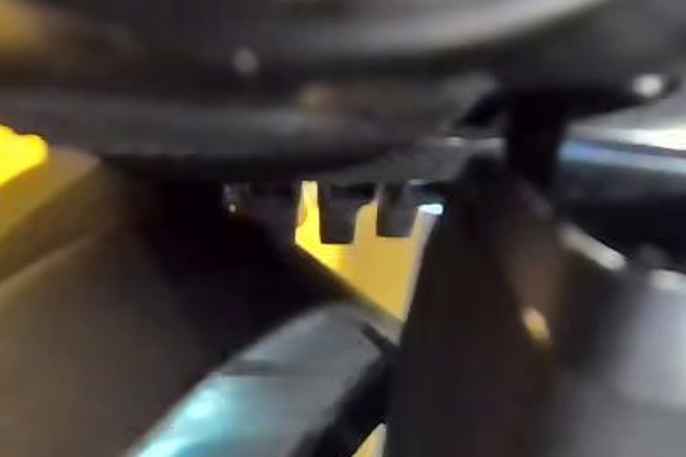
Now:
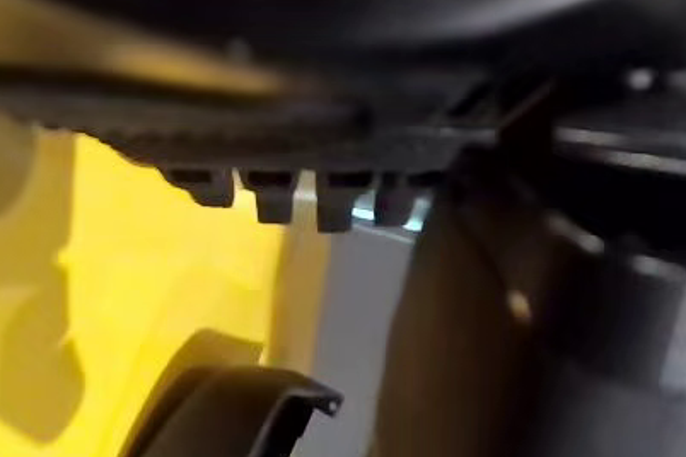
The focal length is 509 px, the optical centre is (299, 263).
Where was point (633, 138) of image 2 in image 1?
moved
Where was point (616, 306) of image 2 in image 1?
on the gripper
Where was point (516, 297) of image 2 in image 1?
on the gripper
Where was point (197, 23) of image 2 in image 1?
moved
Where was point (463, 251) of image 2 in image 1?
on the gripper
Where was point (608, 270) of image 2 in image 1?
on the gripper
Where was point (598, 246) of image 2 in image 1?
on the gripper
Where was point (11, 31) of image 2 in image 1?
on the gripper
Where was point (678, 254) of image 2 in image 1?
on the gripper
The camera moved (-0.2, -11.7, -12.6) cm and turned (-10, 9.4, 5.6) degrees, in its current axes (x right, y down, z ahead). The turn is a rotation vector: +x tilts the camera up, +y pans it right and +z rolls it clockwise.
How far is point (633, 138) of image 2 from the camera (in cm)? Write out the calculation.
In image 1: it moved, so can't triangulate
Depth ≈ 5.1 cm
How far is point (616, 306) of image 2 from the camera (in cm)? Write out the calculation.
In image 1: it moves with the camera, so can't triangulate
Depth ≈ 4.3 cm
